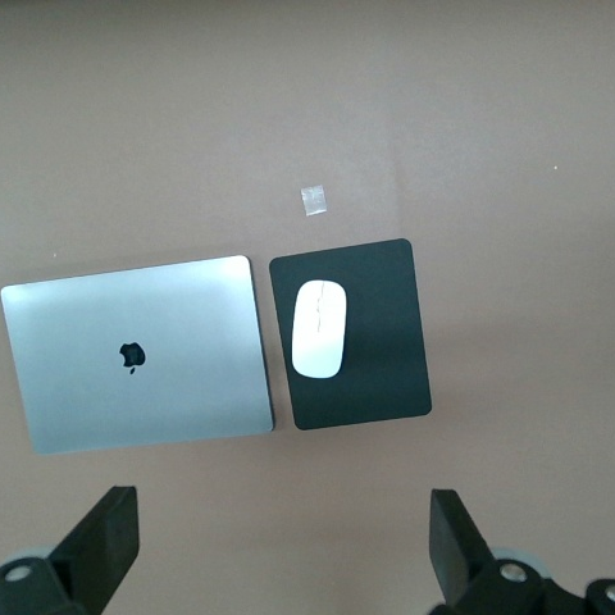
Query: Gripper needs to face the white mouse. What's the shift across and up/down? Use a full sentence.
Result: You point straight at the white mouse after moving 1.3 cm to the right and 2.0 cm up.
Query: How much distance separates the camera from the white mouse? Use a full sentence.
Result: From the lens, the white mouse is about 55.8 cm away.
